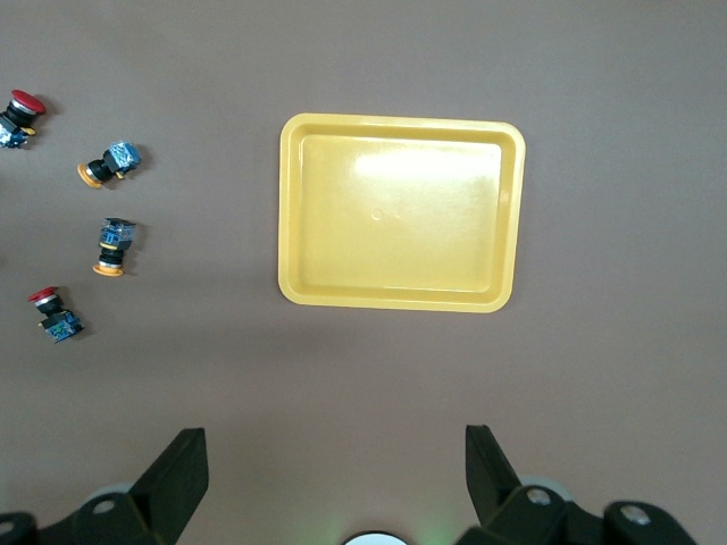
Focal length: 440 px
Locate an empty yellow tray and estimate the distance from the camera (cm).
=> [400, 212], 64 cm
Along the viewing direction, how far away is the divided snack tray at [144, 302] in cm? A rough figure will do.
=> This photo doesn't show any divided snack tray.
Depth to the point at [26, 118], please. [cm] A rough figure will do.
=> Estimated at 61 cm.
